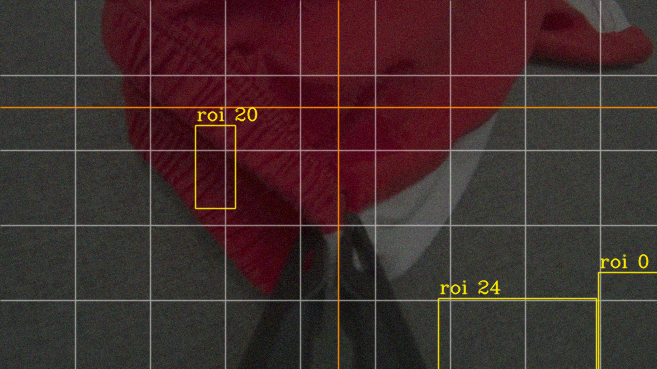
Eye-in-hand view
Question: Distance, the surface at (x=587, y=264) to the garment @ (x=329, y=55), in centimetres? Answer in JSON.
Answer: {"estimate_cm": 12.0}

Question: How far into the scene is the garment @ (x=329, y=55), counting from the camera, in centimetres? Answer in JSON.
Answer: {"estimate_cm": 11.0}

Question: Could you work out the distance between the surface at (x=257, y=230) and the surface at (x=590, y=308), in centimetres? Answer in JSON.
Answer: {"estimate_cm": 11.9}

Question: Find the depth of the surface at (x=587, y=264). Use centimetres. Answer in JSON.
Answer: {"estimate_cm": 13.8}

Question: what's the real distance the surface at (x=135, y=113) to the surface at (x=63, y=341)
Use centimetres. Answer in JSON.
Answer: {"estimate_cm": 6.8}

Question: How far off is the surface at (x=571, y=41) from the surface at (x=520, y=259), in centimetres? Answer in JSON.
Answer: {"estimate_cm": 12.6}

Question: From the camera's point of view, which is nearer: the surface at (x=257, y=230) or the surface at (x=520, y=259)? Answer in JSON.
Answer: {"estimate": "surface at (x=257, y=230)"}

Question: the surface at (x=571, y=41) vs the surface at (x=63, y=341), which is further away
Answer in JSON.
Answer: {"estimate": "surface at (x=571, y=41)"}

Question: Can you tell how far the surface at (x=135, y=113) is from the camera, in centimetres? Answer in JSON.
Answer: {"estimate_cm": 11.6}

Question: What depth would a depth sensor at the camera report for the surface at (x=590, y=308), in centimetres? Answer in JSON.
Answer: {"estimate_cm": 12.9}

